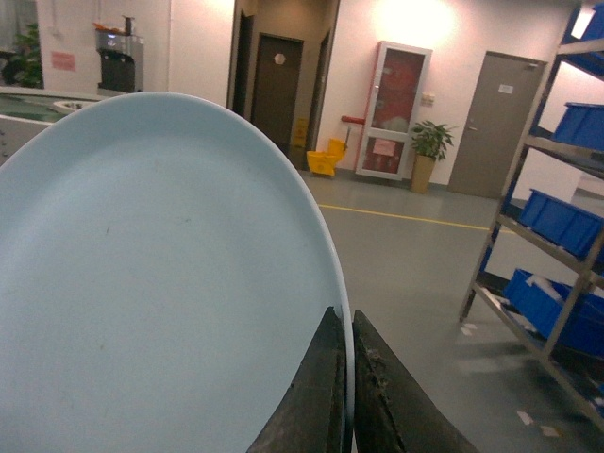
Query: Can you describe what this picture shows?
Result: A large, smooth, pale rounded object and dark gripper fingers are close to the camera, with an indoor space behind them that has a rack of blue bins, doors, a potted plant and a yellow mop bucket.
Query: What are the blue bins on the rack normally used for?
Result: They are used for storing and sorting items.
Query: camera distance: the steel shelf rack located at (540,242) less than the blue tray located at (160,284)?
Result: No.
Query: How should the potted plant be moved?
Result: Hold it by the pot and keep it upright.
